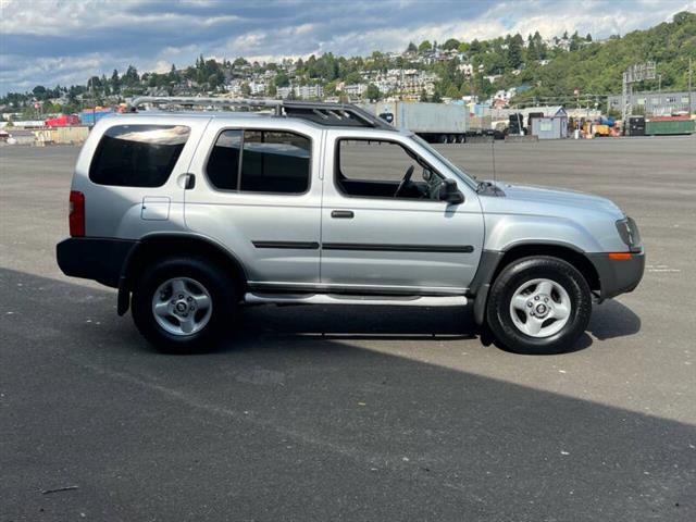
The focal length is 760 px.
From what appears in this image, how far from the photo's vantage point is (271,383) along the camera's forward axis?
553 cm

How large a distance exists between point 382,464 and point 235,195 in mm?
2810

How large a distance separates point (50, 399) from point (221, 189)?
208 centimetres

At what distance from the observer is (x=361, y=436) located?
15.0ft

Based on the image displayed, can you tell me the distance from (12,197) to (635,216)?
14910mm

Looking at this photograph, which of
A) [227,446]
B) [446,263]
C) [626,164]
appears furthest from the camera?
[626,164]

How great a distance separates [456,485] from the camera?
13.0 ft

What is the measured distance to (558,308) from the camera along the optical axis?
617 centimetres

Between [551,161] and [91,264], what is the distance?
3046 centimetres

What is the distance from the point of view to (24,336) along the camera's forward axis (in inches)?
267

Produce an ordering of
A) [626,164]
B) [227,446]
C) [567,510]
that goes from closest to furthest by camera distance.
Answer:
[567,510] < [227,446] < [626,164]

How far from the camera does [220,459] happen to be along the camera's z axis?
4.25m

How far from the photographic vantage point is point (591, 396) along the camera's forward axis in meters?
5.25

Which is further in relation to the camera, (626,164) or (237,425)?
(626,164)

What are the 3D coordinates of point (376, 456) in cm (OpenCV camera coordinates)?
(16, 111, 430)

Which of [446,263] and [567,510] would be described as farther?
[446,263]

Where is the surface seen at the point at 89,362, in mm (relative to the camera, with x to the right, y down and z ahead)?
(-2065, 813, 6043)

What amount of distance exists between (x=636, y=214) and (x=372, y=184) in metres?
9.76

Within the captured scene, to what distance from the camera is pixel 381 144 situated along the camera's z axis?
20.6 feet

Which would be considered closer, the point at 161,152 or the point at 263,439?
the point at 263,439

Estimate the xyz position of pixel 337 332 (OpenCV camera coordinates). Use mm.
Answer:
(-94, 650, 6902)

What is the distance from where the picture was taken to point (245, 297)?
246 inches

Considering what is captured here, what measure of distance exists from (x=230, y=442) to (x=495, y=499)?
1606 millimetres
